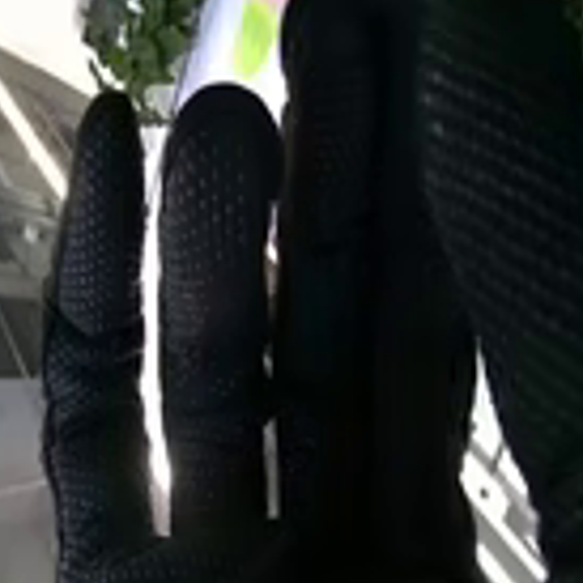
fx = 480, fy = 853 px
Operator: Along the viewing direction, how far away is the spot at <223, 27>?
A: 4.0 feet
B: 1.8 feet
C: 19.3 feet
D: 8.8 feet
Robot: D: 8.8 feet
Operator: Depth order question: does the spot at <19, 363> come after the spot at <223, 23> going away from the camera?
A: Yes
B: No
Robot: A: Yes
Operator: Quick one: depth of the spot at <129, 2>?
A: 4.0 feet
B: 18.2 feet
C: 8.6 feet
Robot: C: 8.6 feet
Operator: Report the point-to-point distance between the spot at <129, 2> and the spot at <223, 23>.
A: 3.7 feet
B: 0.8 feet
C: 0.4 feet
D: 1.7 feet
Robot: D: 1.7 feet
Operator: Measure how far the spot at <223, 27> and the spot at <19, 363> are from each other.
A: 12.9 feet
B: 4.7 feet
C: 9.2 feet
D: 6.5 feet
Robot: D: 6.5 feet
